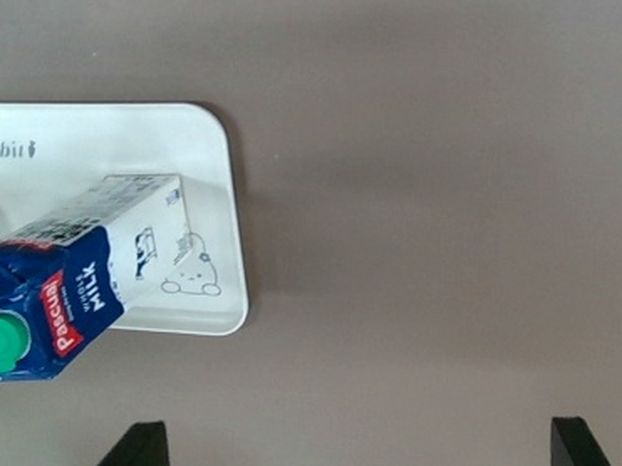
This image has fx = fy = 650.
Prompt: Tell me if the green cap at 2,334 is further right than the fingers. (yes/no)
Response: no

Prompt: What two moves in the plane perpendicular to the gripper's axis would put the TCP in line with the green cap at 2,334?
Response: 231 mm to the left, 52 mm down

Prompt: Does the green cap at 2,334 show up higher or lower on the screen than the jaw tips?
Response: higher

